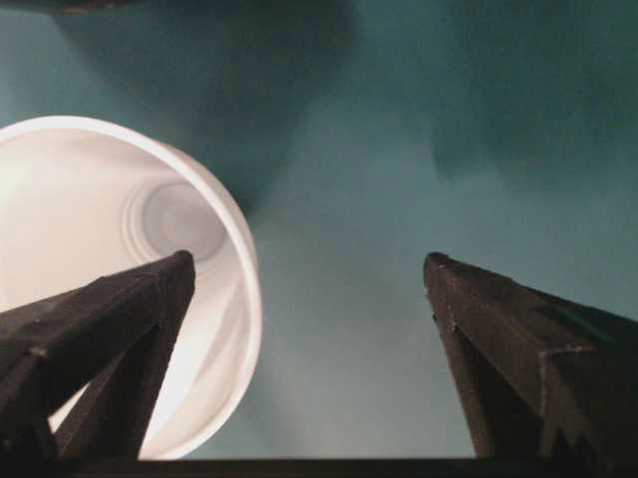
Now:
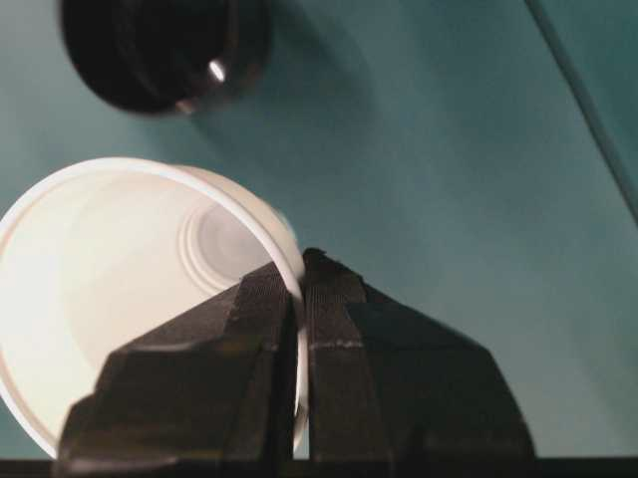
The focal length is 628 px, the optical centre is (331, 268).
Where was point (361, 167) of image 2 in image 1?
[322, 104]
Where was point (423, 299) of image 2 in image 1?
[403, 312]
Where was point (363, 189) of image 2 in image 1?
[323, 140]
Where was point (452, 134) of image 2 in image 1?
[471, 61]
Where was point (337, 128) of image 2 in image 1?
[287, 37]
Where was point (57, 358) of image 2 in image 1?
out of view
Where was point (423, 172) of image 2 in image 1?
[420, 119]
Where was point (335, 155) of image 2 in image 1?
[281, 82]
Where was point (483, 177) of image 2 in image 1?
[513, 133]
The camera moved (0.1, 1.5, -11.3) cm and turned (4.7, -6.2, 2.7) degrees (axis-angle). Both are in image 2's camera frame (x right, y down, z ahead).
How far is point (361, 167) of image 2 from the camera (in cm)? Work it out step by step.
Same point in image 1: (322, 104)
Lens distortion: small
Without the rotation = (322, 104) rotated by (-4.7, 6.2, -2.7) degrees = (383, 157)
Parallax in x = 383 - 361 = 22 px
Pixels from centre = 383 - 331 = 52 px
Depth = (focal length · move right - pixels from centre · move ahead) / parallax = (628 · 0.1 - 52 · (-11.3)) / 22 = (62.8 - (-587.6)) / 22 = 650.4 / 22 = 29.6 cm
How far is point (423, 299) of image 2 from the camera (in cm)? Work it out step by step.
Same point in image 1: (403, 312)
Lens distortion: small
Without the rotation = (403, 312) rotated by (-4.7, 6.2, -2.7) degrees = (477, 360)
Parallax in y = 360 - 299 = 61 px
Pixels from centre = 360 - 268 = 92 px
Depth = (focal length · move down - pixels from centre · move ahead) / parallax = (628 · 1.5 - 92 · (-11.3)) / 61 = (942 - (-1039.6)) / 61 = 1981.6 / 61 = 32.5 cm
